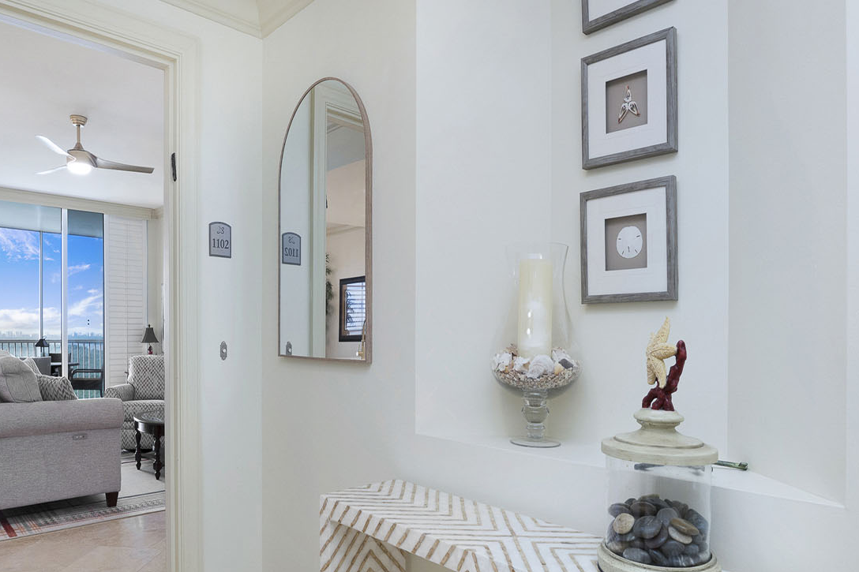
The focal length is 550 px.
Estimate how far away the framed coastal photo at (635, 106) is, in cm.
139.3
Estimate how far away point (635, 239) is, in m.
1.38
